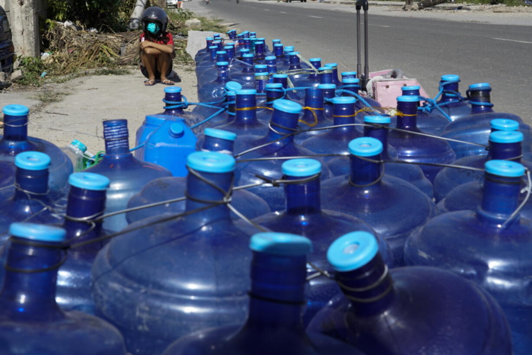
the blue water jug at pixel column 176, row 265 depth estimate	1.46 m
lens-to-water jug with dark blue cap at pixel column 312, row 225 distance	1.66 m
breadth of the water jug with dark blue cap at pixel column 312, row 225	0.26 m
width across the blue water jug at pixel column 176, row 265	0.23 m
